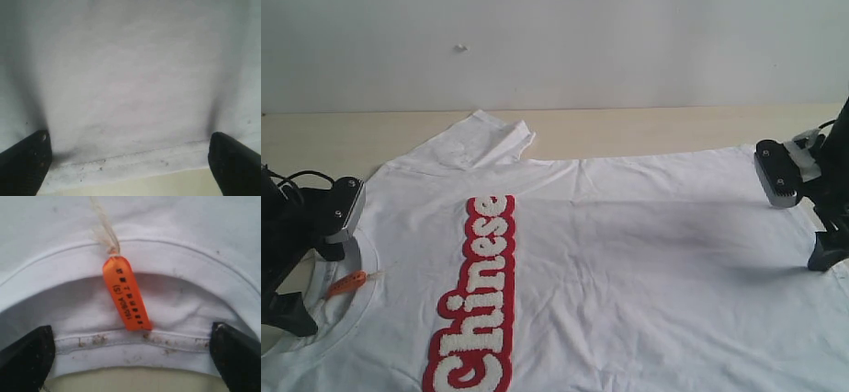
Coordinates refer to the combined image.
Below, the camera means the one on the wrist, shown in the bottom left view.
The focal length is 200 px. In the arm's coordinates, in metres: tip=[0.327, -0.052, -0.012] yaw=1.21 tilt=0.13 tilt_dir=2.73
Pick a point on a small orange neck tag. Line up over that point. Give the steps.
Small orange neck tag: at (124, 294)
Where the gripper would land: (132, 335)
Error right in the image ~ -0.004 m
Error up in the image ~ 0.031 m
Image right, in the arm's axes = (cos(yaw), sin(yaw)) = (cos(1.21), sin(1.21)) = (0.353, 0.936)
Image up, in the arm's axes = (-sin(yaw), cos(yaw)) = (-0.936, 0.353)
Move = error right * image right + error up * image up = -0.004 * (0.353, 0.936) + 0.031 * (-0.936, 0.353) = (-0.030, 0.007) m
Target = tip + move = (0.327, -0.052) + (-0.030, 0.007) = (0.297, -0.045) m
Length of the move = sqrt((-0.030)**2 + 0.007**2) = 0.031 m
Lined up already (within 0.02 m)? 0.031 >= 0.02, so no
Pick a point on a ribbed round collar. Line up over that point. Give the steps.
Ribbed round collar: at (184, 257)
Where the gripper would land: (132, 335)
Error right in the image ~ 0.029 m
Error up in the image ~ 0.047 m
Image right, in the arm's axes = (cos(yaw), sin(yaw)) = (cos(1.21), sin(1.21)) = (0.353, 0.936)
Image up, in the arm's axes = (-sin(yaw), cos(yaw)) = (-0.936, 0.353)
Move = error right * image right + error up * image up = 0.029 * (0.353, 0.936) + 0.047 * (-0.936, 0.353) = (-0.034, 0.044) m
Target = tip + move = (0.327, -0.052) + (-0.034, 0.044) = (0.293, -0.008) m
Length of the move = sqrt((-0.034)**2 + 0.044**2) = 0.056 m
Lined up already (within 0.02 m)? 0.056 >= 0.02, so no
